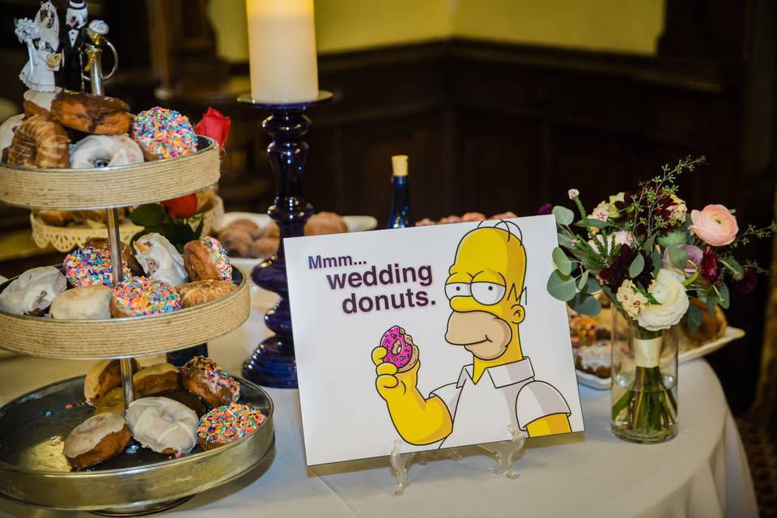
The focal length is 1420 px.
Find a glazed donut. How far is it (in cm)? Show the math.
Position in the image: (91, 113)
Opposite edges: (51, 105), (131, 121)
Span in pixels = sqrt((131 - 51)^2 + (121 - 105)^2) = 82 px
Actual span: about 8.8 cm
Distance = focal length * actual span / span in pixels = 1420 * 8.8 / 82 = 152.4 cm
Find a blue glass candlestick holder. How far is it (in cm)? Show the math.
Position in the image: (289, 224)
Opposite edges: (272, 384), (289, 105)
Span in pixels = sqrt((289 - 272)^2 + (384 - 105)^2) = 280 px
Actual span: about 36.9 cm
Distance = focal length * actual span / span in pixels = 1420 * 36.9 / 280 = 187.1 cm
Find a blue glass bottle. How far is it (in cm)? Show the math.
Position in the image: (400, 195)
Opposite edges: (399, 154), (401, 227)
Span in pixels = sqrt((401 - 399)^2 + (227 - 154)^2) = 73 px
Actual span: about 10.1 cm
Distance = focal length * actual span / span in pixels = 1420 * 10.1 / 73 = 196.5 cm
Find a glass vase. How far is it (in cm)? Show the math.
Position in the image: (643, 381)
Opposite edges: (621, 310), (648, 443)
Span in pixels = sqrt((648 - 621)^2 + (443 - 310)^2) = 136 px
Actual span: about 16.3 cm
Distance = focal length * actual span / span in pixels = 1420 * 16.3 / 136 = 170.2 cm
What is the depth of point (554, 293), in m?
1.695
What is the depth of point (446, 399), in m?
1.663
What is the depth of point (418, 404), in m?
1.655
